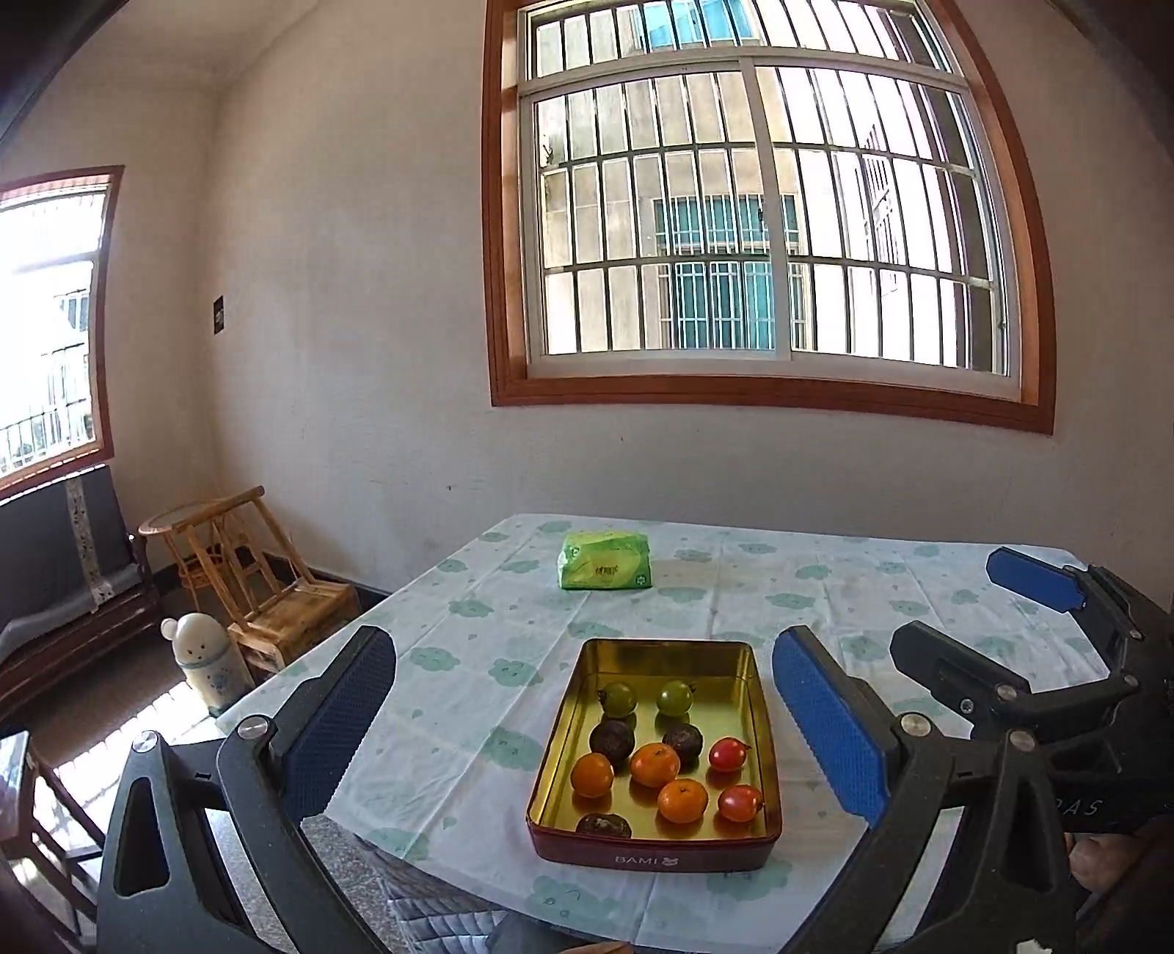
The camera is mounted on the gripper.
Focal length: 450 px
the green tissue pack, width
Use cm.
8.7 cm
The green tissue pack length (cm)?
13.5 cm
Could you figure out which of the green tissue pack and the table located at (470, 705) is farther away?
the green tissue pack
Please estimate how far the table lies from the shallow rectangular tin located at (760, 705). Use cm.
28.7 cm
